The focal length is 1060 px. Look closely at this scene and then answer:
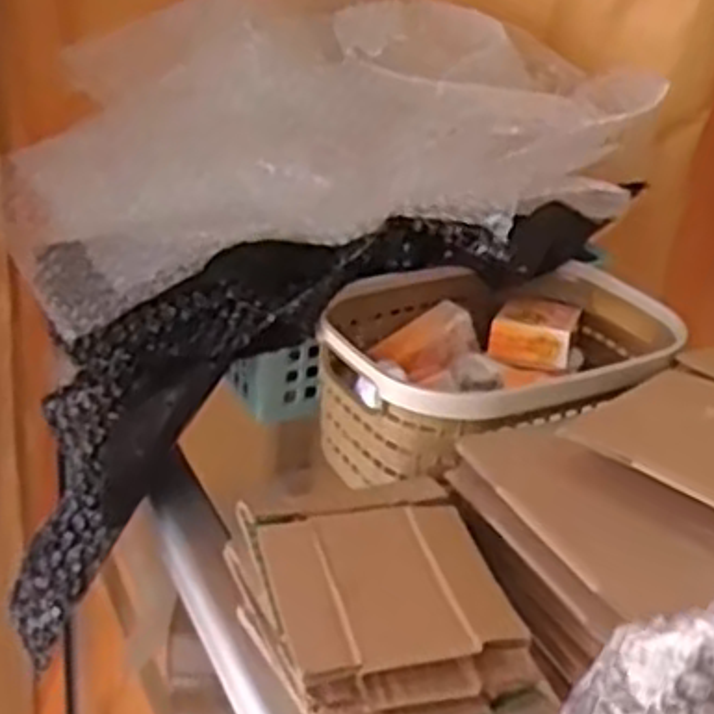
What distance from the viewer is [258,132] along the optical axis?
754 millimetres

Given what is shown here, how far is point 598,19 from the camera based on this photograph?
2.807 ft

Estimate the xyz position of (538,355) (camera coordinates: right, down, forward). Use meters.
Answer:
(0.116, -0.002, 0.677)

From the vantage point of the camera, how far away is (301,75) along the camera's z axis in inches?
30.57

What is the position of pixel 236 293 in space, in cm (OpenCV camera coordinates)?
(-7.5, -4.0, 66.1)

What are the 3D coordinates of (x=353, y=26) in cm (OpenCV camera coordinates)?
(-0.3, -25.6, 80.0)

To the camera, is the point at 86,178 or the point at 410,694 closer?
the point at 410,694

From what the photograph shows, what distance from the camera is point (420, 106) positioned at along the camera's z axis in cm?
77.5

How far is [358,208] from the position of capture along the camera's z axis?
0.707m

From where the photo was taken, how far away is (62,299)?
0.666 m

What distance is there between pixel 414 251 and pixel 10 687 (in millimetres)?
495

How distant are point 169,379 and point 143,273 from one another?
0.230 feet

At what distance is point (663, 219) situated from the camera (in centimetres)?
92.5

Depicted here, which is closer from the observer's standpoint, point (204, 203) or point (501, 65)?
point (204, 203)

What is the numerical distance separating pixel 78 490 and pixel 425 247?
261 millimetres

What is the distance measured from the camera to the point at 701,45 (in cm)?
83.3

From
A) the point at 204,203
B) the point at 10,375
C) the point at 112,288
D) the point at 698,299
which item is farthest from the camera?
the point at 698,299

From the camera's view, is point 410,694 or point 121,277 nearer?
point 410,694

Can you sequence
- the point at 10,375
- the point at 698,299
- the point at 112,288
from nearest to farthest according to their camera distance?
the point at 112,288 → the point at 10,375 → the point at 698,299

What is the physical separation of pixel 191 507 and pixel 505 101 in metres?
0.376

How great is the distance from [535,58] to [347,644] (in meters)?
0.545

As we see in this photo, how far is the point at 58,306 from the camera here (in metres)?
0.662

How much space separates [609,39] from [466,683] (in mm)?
583
